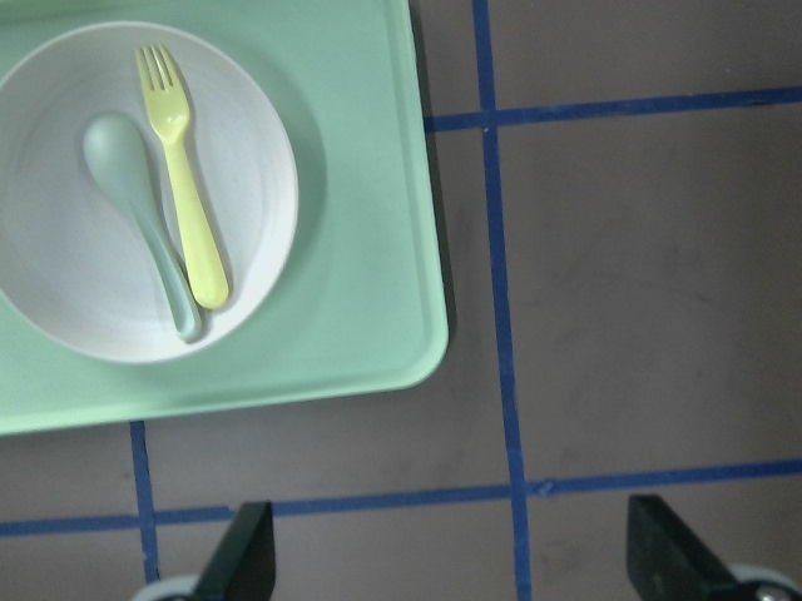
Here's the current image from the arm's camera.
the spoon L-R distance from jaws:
19 cm to the left
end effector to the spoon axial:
20 cm
